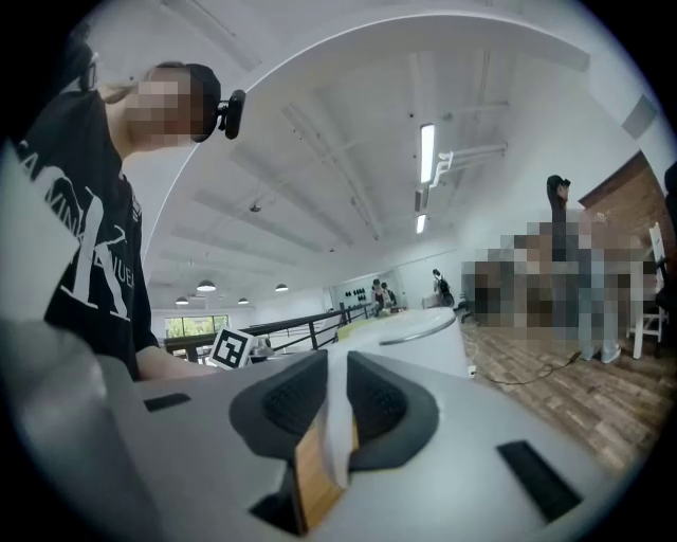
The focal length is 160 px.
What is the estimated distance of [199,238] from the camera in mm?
3855

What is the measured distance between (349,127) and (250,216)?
11.220 ft

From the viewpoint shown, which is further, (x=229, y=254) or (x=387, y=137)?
(x=229, y=254)

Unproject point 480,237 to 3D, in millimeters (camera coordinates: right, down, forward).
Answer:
(4055, -977, 3682)

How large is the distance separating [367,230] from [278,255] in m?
4.01

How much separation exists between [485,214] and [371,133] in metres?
3.43

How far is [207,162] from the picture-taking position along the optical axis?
199.5 centimetres

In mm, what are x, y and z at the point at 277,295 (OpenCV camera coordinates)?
(-3238, 1264, 7847)

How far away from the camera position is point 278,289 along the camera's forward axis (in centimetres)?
697.3

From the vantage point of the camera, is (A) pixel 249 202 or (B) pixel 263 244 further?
(B) pixel 263 244

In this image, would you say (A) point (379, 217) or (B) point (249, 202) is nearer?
(B) point (249, 202)

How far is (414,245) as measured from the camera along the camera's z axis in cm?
595.4

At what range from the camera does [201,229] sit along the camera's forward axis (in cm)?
366.2

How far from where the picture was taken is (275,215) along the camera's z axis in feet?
14.11

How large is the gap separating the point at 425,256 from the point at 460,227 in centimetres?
168.5

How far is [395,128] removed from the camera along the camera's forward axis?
205.9 centimetres

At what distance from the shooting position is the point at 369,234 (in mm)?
6547
